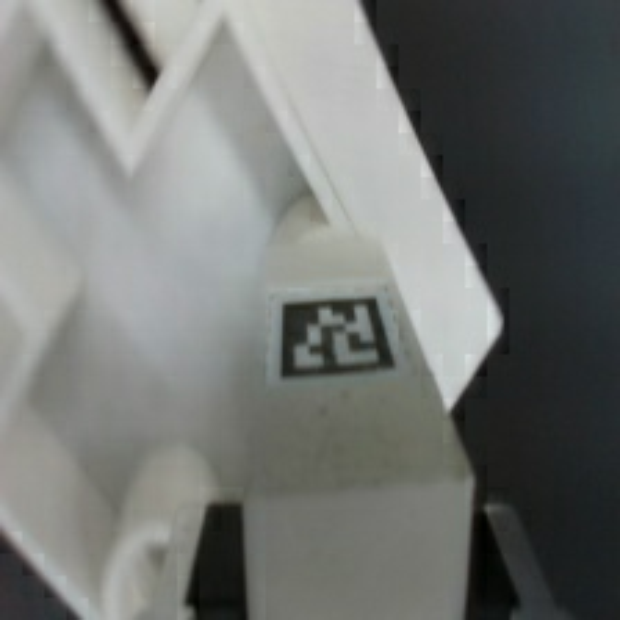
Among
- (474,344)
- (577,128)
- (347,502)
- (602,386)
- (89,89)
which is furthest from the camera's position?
(602,386)

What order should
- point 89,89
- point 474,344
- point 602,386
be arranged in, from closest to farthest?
point 89,89 < point 474,344 < point 602,386

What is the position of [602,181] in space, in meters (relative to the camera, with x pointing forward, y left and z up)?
(0.155, -0.101, 0.025)

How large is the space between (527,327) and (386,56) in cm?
7.8

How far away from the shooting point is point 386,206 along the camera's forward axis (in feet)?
0.390

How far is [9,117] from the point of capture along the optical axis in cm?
12.9

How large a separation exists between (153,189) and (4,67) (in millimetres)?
41

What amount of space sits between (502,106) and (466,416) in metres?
0.064

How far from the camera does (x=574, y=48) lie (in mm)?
145

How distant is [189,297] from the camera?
0.146 m

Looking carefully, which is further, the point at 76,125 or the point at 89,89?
the point at 76,125

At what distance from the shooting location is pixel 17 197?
5.00 inches

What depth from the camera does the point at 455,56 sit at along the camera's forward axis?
0.141 metres

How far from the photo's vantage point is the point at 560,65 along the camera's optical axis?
14.5cm

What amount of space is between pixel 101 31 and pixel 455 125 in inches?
4.30

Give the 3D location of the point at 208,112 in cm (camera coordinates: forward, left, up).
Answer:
(13.6, 3.3, 3.4)

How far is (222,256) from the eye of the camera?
14.4cm

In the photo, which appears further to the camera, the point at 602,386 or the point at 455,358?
the point at 602,386

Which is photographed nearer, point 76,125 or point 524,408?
point 76,125

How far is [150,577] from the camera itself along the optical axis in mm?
149

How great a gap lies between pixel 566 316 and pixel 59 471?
18.3cm

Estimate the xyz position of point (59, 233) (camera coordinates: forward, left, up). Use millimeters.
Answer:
(138, 80, 13)
